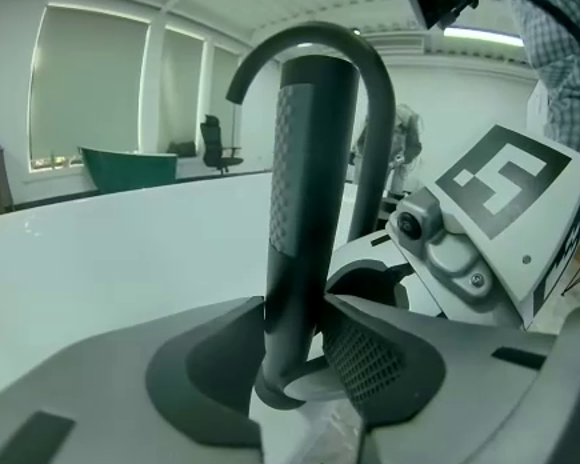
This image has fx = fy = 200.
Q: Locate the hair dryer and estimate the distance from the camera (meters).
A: can't see any hair dryer
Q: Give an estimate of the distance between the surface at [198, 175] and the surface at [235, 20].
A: 2.91 metres
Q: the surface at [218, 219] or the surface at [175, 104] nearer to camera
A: the surface at [218, 219]
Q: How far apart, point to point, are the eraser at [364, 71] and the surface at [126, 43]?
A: eraser not visible
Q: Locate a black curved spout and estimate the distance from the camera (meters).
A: [372, 108], 0.14 metres
